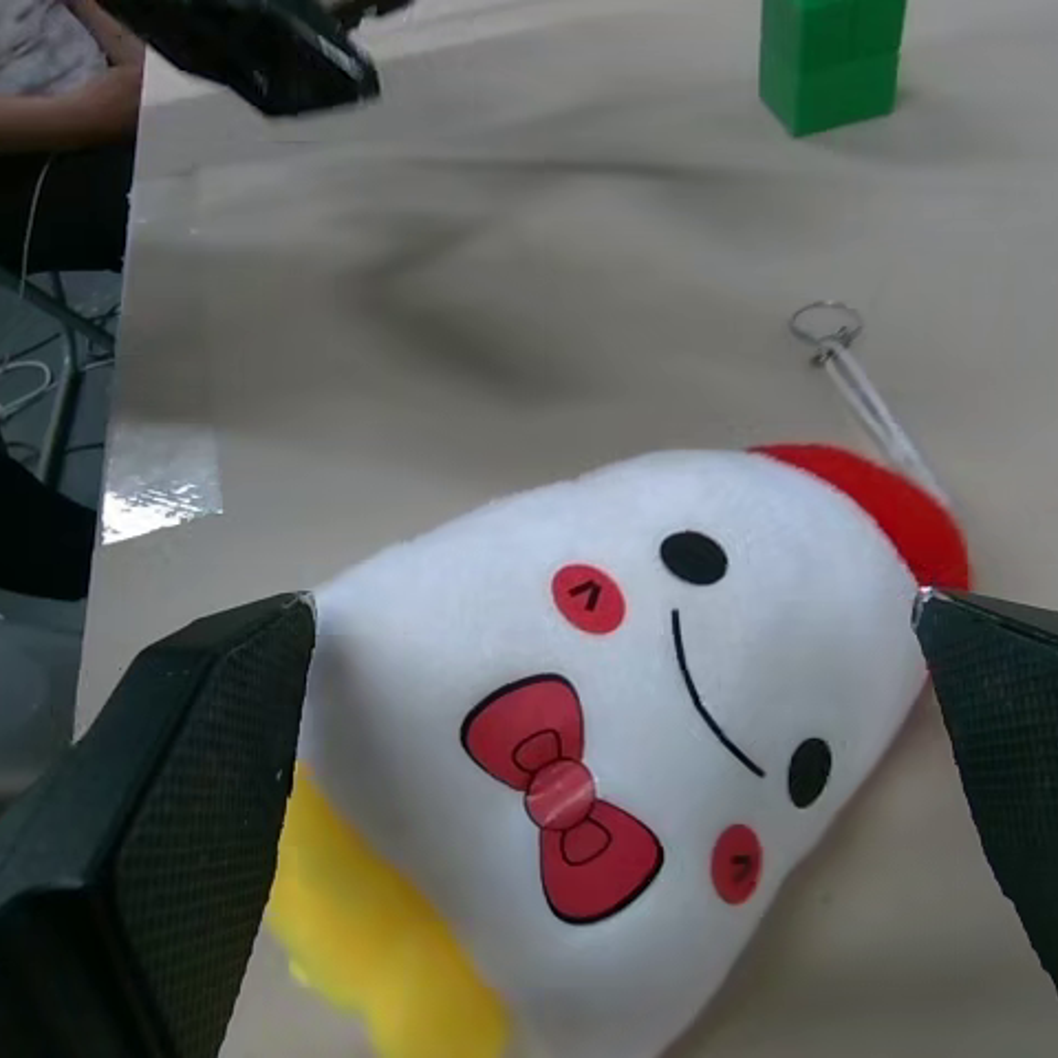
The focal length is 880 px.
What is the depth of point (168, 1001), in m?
0.061
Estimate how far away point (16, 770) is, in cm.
32.9
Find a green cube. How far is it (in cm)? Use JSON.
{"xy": [821, 100], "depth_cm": 25.2}
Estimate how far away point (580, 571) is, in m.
0.110
